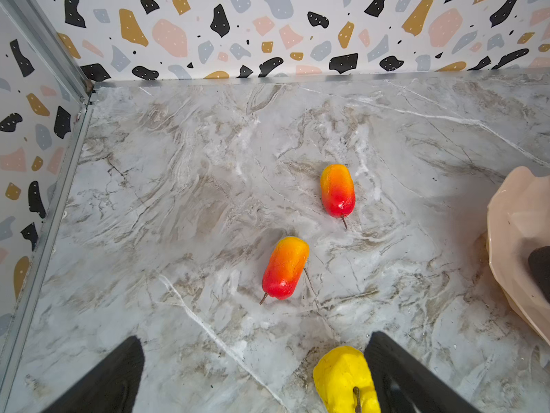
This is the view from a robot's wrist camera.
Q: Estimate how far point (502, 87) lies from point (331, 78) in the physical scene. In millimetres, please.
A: 325 mm
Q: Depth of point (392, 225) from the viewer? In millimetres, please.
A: 351 mm
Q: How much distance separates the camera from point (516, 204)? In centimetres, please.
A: 34.3 cm
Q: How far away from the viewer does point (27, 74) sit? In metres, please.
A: 0.343 m
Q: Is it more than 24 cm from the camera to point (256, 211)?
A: Yes
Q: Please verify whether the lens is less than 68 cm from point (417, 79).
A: Yes
